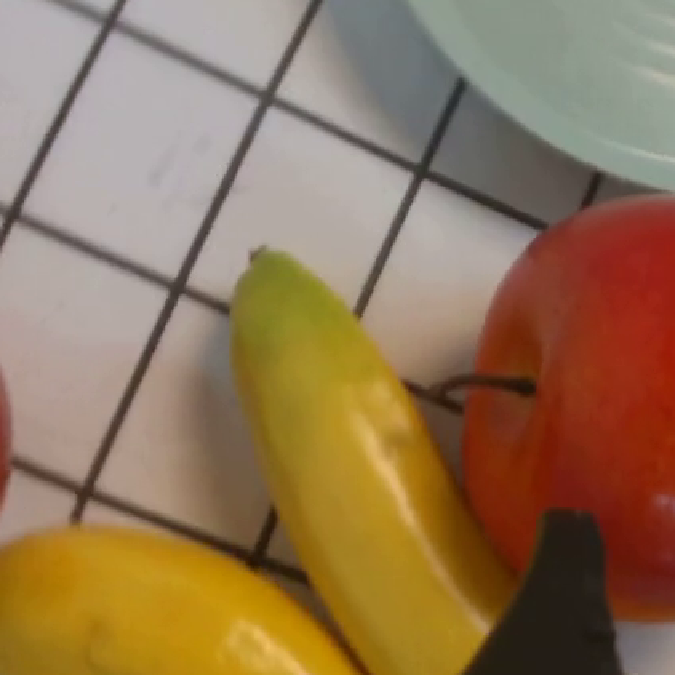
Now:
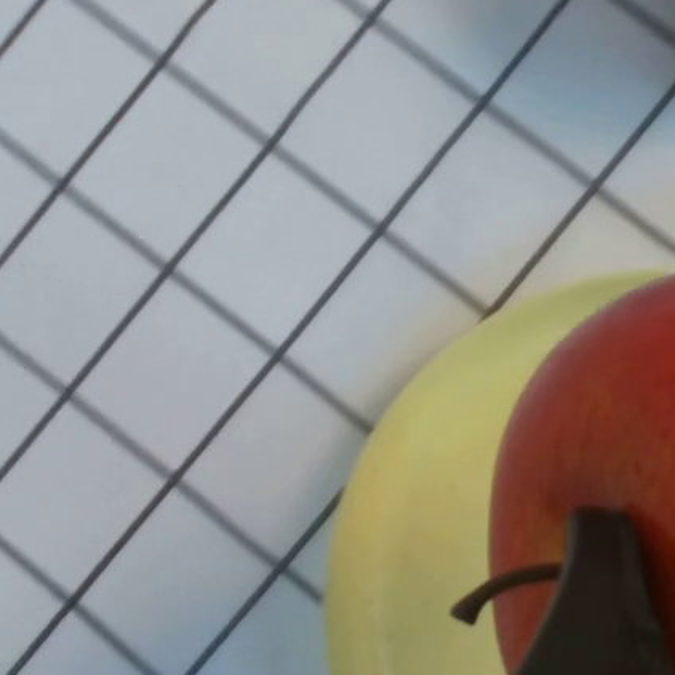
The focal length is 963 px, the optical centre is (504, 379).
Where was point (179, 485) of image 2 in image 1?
out of view
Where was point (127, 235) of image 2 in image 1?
out of view
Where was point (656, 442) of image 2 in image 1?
moved
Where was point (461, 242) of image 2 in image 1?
out of view
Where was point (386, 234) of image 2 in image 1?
out of view
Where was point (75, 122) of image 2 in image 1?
out of view
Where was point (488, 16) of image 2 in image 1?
out of view
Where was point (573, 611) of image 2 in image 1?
on the gripper
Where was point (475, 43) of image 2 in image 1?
out of view
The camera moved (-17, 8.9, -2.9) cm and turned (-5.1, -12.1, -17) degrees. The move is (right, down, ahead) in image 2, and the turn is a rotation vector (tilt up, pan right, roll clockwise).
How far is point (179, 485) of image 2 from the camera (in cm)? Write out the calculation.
Match in image 1: out of view, so can't triangulate
Depth by eye ≈ 28.9 cm
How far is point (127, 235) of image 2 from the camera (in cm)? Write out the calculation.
Match in image 1: out of view, so can't triangulate
Depth by eye ≈ 29.2 cm
